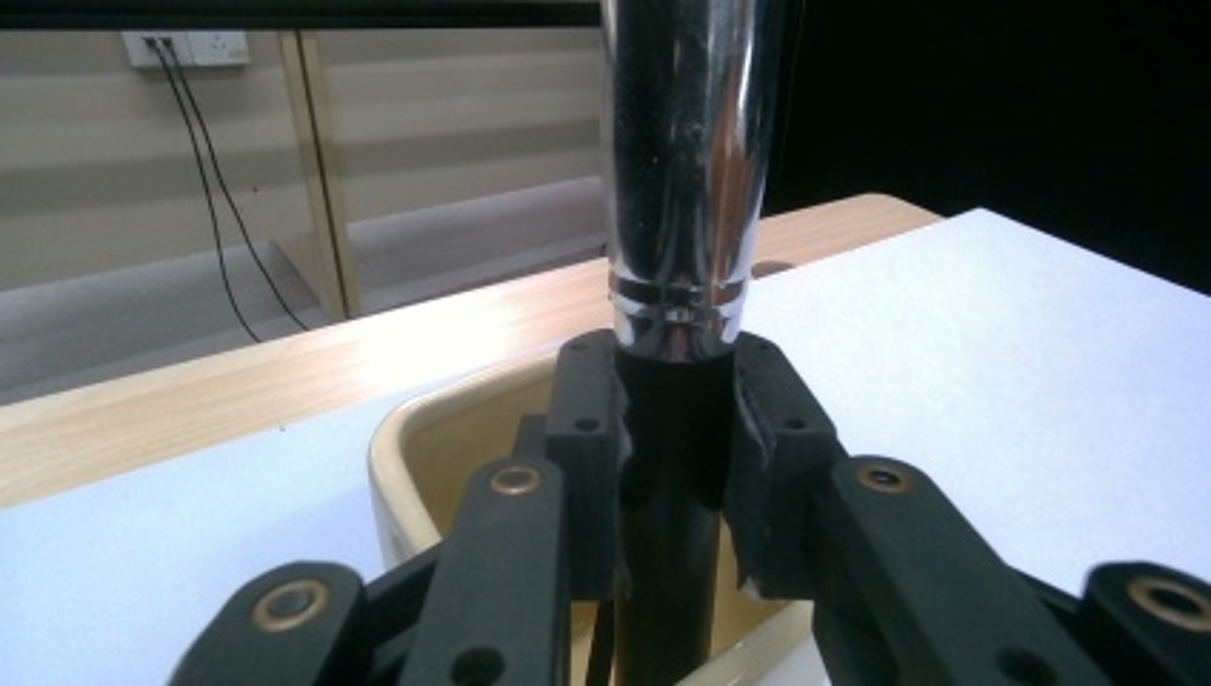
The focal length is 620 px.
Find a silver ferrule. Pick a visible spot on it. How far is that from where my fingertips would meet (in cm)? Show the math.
Where the fingertips would meet: pixel (659, 383), depth ≈ 11.4 cm
Silver ferrule: pixel (692, 50), depth ≈ 6.7 cm
Ahead = object depth - fingertip depth = 6.7 - 11.4 = -4.7 cm
Right of the fingertips ≈ 0.0 cm
Down from the fingertips ≈ -3.9 cm
Straight-line distance = √(ahead² + right² + down²) = √((-4.7)² + 0.0² + (-3.9)²) = 6.1 cm
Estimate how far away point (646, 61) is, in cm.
6.8
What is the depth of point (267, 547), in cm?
21.8
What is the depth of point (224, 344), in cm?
129.6
